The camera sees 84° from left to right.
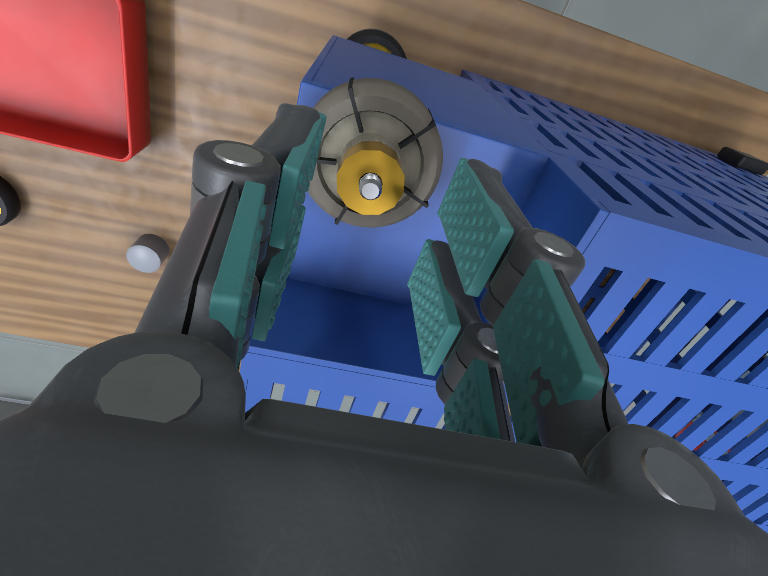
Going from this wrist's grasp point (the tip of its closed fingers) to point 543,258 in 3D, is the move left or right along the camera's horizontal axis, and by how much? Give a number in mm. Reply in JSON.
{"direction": "right", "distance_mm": 37}

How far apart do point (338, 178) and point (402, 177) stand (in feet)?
0.07

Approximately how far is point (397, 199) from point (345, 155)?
2.4 cm

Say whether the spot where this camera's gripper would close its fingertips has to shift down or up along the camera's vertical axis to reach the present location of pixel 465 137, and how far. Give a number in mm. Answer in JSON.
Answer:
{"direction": "up", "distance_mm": 49}

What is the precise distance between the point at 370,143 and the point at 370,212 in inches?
0.97

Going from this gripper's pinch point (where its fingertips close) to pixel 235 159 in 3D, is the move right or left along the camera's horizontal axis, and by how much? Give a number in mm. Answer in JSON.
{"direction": "left", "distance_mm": 24}

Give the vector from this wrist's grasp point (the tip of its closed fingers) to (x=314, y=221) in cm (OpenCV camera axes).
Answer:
(-3.0, -1.6, 7.9)

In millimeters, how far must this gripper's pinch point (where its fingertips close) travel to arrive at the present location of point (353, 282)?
102

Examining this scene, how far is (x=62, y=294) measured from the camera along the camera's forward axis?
1.659 ft

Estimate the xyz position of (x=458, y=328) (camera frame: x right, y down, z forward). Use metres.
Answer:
(0.020, 0.011, 0.114)

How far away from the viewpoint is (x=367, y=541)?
3.1 centimetres

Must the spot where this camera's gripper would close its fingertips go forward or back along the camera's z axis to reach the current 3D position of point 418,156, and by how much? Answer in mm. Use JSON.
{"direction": "forward", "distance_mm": 41}

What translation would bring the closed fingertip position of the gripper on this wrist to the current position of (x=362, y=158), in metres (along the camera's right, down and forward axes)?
(-0.004, -0.029, 0.020)

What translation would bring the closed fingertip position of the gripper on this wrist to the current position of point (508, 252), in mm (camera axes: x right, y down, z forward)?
(32, 8, -30)

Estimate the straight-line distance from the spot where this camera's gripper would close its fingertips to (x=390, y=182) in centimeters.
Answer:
3.4

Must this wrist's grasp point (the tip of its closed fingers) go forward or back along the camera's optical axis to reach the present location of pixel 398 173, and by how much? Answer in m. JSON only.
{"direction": "forward", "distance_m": 0.024}

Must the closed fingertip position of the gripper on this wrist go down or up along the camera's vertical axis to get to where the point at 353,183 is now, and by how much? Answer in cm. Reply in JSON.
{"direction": "up", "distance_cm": 2.2}

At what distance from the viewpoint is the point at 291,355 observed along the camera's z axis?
0.606 ft

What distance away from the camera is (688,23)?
0.93 m

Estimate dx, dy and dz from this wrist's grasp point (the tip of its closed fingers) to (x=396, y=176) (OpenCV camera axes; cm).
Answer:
(0.8, -2.4, 2.4)
